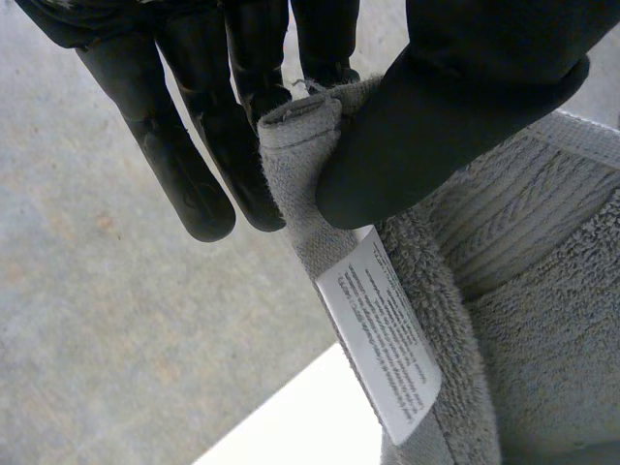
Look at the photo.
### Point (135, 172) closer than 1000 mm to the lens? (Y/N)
Y

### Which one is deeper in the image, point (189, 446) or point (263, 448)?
point (189, 446)

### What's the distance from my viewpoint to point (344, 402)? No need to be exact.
514 mm

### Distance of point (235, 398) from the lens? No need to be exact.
661 mm

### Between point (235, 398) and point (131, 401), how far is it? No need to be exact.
169 mm

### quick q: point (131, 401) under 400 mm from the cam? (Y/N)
N

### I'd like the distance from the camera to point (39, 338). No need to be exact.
579 mm

